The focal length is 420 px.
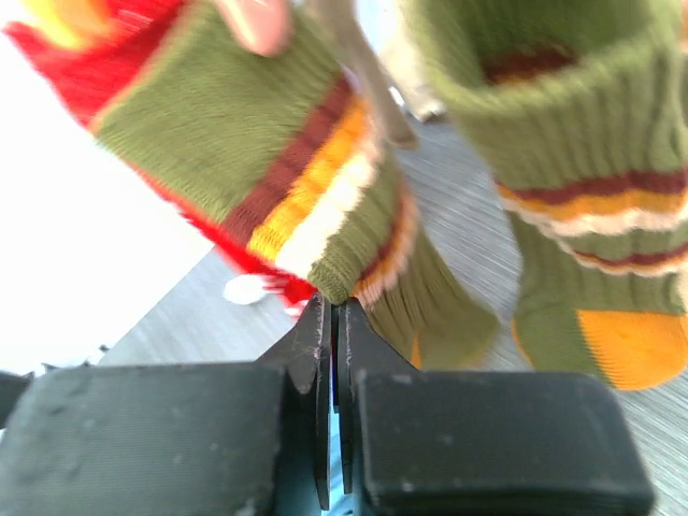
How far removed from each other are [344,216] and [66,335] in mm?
596

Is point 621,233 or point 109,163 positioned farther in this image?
point 109,163

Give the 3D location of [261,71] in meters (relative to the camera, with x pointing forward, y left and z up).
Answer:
(0.124, 0.025, 0.055)

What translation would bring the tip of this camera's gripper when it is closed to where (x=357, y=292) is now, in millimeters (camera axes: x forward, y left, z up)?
(-10, -7, 6)

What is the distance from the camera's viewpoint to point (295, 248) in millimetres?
127

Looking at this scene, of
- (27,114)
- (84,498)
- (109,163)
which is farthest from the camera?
(109,163)

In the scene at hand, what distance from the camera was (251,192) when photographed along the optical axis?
12.7cm

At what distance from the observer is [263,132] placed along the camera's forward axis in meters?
0.13

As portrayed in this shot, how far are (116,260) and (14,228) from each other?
119mm

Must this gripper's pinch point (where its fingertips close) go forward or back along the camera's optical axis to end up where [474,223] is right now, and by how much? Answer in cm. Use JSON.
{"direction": "forward", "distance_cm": 27.8}

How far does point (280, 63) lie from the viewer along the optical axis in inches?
4.94

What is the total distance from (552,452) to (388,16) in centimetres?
44.0

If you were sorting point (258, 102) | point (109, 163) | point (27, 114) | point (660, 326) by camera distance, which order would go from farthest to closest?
point (109, 163)
point (27, 114)
point (660, 326)
point (258, 102)

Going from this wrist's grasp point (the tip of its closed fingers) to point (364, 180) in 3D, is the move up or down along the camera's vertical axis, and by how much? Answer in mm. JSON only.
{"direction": "up", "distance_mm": 43}

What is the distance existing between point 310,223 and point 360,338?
0.139 ft

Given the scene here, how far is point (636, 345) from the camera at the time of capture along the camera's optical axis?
0.20 meters

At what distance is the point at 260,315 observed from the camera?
472 millimetres

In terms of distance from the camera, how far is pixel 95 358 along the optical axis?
56.8cm

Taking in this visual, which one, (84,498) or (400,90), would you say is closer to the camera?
(84,498)

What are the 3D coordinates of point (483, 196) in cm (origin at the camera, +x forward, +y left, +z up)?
(44.1, -14.4, 6.4)

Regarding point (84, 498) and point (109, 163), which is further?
point (109, 163)

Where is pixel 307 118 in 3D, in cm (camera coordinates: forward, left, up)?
(13.0, 1.2, 4.3)

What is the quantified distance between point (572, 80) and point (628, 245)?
73mm

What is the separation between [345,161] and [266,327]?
0.35m

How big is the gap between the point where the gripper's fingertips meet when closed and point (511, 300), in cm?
27.0

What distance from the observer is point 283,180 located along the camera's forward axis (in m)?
0.13

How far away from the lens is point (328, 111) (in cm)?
13.2
